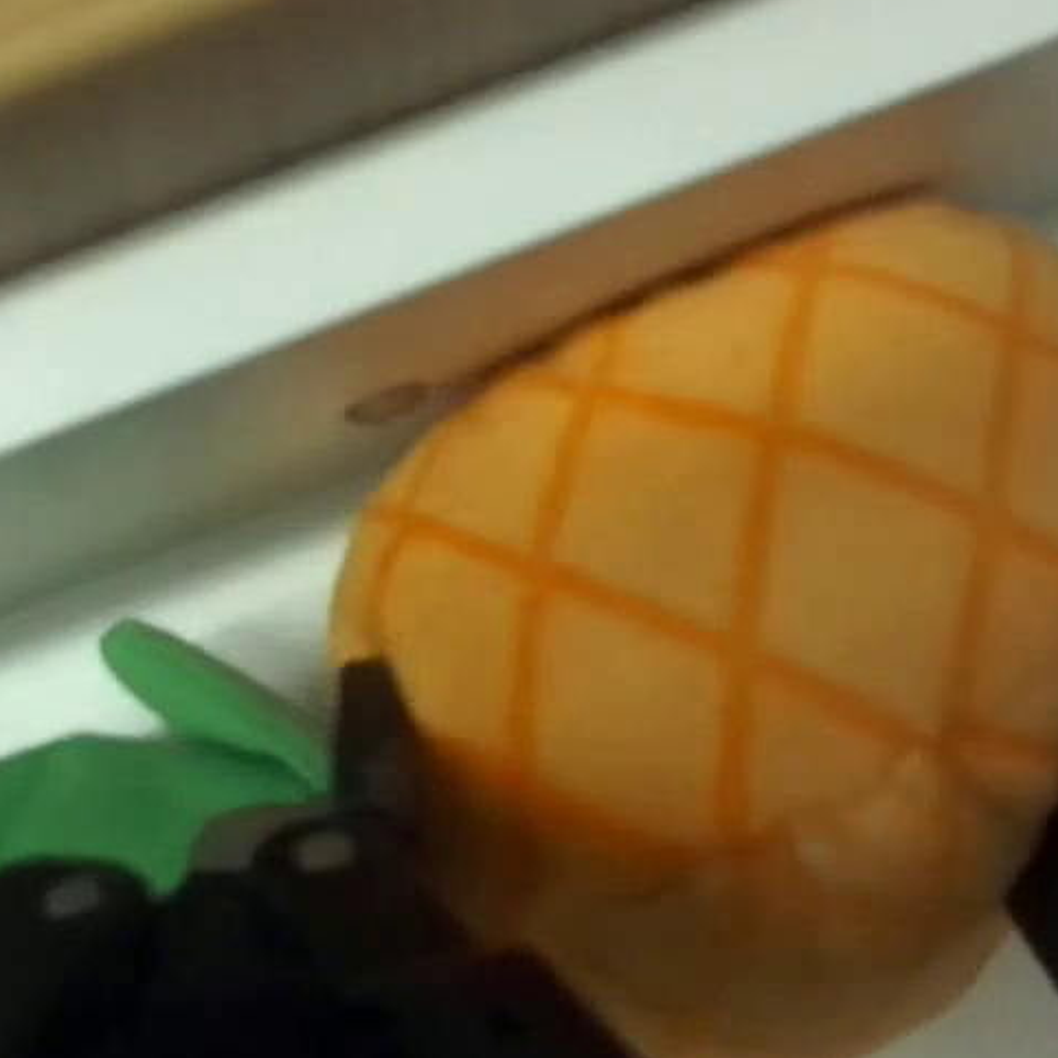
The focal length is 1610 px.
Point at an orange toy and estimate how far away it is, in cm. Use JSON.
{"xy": [773, 587], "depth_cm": 14.5}
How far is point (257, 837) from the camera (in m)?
0.13
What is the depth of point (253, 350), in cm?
12.9
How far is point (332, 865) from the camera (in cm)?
12.1
